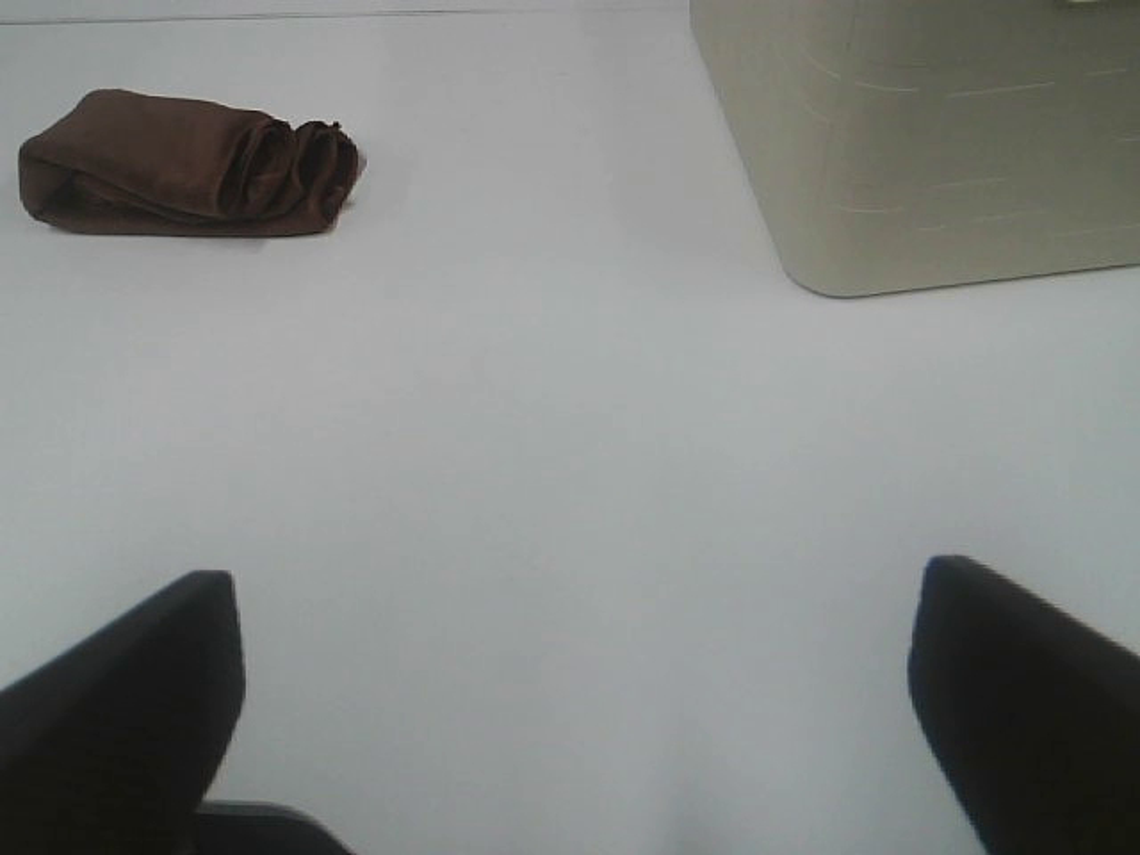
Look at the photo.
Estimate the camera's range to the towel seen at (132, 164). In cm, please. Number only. 51.1
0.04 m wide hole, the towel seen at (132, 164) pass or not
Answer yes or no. no
